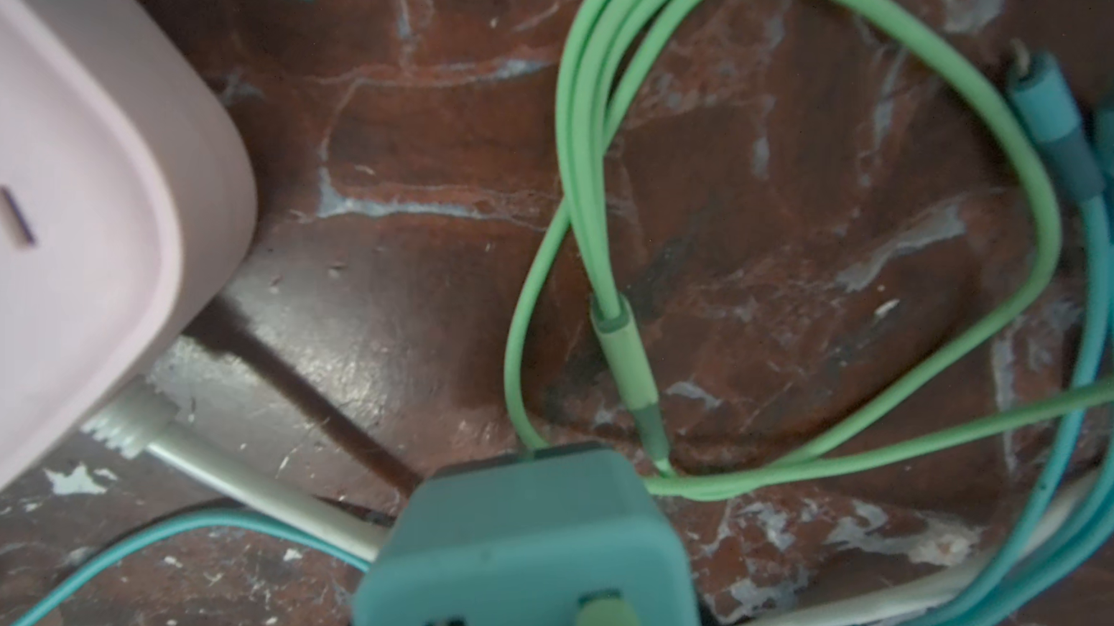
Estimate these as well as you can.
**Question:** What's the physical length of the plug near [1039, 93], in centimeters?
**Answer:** 3.6

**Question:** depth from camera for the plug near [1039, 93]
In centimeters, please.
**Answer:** 9.2

